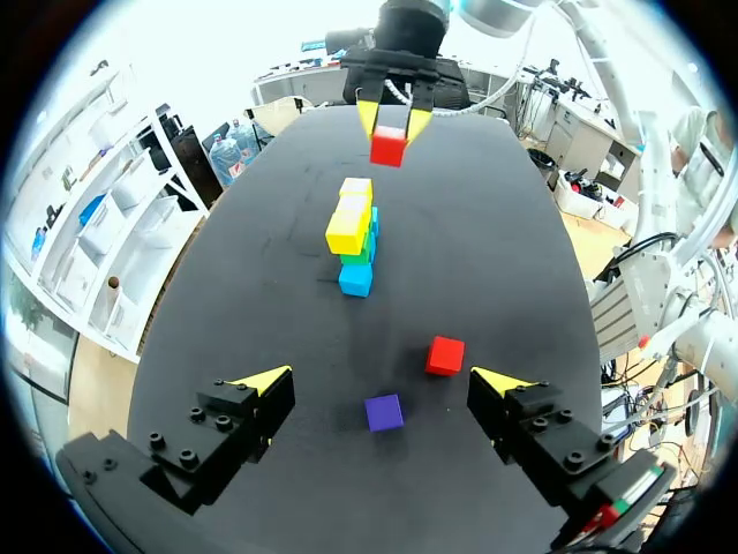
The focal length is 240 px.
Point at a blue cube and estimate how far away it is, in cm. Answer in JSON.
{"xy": [354, 279], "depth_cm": 26.4}
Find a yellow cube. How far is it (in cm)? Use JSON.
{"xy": [344, 233], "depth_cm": 21.9}
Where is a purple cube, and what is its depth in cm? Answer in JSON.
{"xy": [383, 409], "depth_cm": 19.3}
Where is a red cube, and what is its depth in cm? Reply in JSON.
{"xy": [446, 351], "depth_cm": 21.8}
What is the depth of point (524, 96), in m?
1.612
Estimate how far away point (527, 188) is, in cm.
39.6
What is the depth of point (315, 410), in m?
0.219
